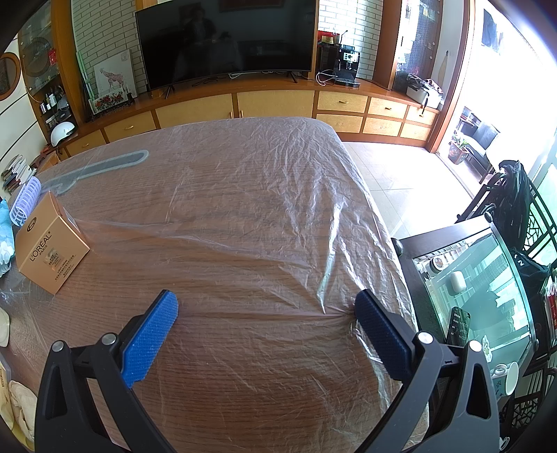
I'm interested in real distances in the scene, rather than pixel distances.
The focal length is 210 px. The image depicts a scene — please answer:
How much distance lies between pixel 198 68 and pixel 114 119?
0.714 m

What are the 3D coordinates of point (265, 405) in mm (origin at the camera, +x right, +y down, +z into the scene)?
(-1, 83, 80)

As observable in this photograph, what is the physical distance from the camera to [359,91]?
1256 millimetres

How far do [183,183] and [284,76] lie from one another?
166.8cm

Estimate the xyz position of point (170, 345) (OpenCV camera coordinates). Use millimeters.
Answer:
(-53, 60, 97)

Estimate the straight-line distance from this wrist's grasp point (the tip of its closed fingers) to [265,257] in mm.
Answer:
23

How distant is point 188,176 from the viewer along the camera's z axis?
0.572 feet

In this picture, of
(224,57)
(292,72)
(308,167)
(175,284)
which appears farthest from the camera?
(292,72)

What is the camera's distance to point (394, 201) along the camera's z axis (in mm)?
1225

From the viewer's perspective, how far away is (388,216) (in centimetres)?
115.3

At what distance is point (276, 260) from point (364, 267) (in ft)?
0.183

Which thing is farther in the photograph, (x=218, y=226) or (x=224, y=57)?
(x=224, y=57)

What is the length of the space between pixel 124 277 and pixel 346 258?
147mm

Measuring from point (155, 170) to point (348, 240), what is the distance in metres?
0.183

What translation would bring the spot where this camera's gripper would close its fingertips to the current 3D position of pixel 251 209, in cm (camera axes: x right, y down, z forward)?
(-1.3, -5.4, 2.2)

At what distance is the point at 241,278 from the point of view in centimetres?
12.1

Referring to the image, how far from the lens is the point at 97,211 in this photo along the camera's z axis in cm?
15.4

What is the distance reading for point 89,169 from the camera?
0.648 feet

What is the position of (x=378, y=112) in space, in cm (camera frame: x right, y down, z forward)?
(92.0, -102.5, 140.6)

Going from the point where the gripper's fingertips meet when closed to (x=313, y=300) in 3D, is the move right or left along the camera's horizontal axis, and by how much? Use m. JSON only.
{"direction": "right", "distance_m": 0.024}

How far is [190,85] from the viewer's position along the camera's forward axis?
1.271 metres

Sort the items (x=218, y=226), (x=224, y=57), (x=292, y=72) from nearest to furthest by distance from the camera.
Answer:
(x=218, y=226) → (x=224, y=57) → (x=292, y=72)

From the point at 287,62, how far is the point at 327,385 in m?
1.726

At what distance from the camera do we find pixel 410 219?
1.143m

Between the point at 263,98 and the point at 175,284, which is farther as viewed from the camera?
the point at 263,98

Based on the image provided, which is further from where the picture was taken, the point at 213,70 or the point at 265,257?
the point at 213,70

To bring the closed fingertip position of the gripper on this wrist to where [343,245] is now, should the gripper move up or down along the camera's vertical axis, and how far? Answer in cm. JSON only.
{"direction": "up", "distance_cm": 3.0}
